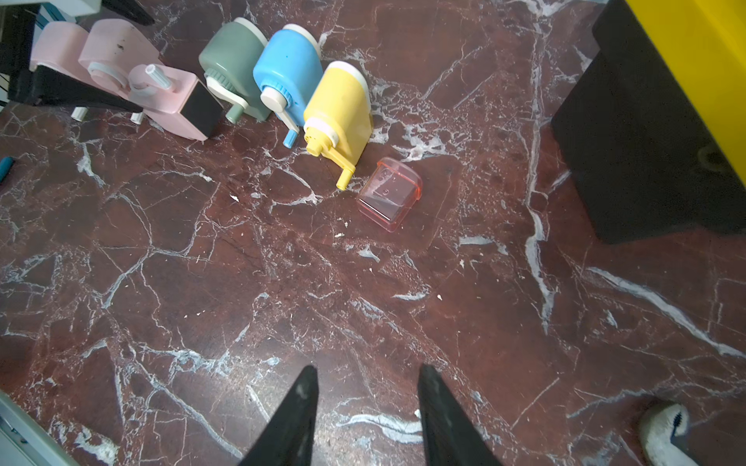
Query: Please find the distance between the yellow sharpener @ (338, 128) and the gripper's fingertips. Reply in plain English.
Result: The fingertips are 210 millimetres from the yellow sharpener @ (338, 128).
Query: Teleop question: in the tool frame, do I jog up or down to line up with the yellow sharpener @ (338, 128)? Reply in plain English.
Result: In gripper coordinates, the vertical direction toward the yellow sharpener @ (338, 128) is up.
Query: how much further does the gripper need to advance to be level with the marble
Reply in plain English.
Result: Around 192 millimetres forward.
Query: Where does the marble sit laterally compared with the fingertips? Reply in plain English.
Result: Around 203 millimetres to the left.
